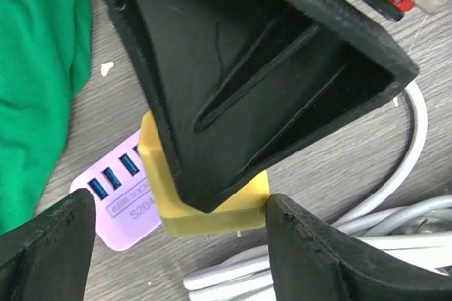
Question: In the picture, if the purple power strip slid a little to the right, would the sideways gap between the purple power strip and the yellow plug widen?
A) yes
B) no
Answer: B)

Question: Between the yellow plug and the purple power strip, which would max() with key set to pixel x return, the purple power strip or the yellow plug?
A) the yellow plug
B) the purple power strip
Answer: A)

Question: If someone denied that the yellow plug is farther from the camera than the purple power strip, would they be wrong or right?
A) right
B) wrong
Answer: A)

